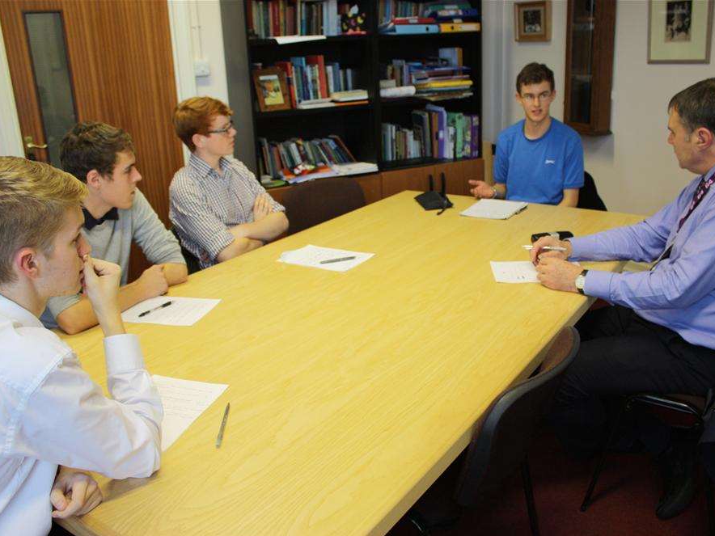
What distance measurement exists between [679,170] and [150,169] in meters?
3.15

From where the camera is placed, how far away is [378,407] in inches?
58.0

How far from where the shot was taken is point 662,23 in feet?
12.6

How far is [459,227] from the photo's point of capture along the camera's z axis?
282 centimetres

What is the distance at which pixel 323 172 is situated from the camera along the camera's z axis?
4370 millimetres

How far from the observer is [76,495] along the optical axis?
1.16 meters

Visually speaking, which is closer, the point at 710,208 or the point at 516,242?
the point at 710,208

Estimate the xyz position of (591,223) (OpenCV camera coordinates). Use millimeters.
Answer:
(977, -186, 2788)

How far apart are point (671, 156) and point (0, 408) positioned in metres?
3.94

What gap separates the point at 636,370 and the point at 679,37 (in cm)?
256

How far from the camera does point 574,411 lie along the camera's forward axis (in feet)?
7.18

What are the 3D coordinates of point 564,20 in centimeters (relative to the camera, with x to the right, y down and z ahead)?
(137, -164, 444)

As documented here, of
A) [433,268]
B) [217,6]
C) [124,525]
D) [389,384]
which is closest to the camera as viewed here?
[124,525]

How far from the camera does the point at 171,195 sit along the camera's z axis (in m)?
2.84

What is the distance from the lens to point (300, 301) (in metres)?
2.11

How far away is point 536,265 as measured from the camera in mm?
2283

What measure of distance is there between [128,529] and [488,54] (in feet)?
15.2

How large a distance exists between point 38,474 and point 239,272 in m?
1.30

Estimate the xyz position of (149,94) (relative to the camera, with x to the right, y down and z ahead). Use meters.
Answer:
(-1.20, -1.00, 3.87)

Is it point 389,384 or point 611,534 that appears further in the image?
point 611,534

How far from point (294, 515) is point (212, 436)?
321 mm

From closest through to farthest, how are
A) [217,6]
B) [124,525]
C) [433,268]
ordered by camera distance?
[124,525] → [433,268] → [217,6]
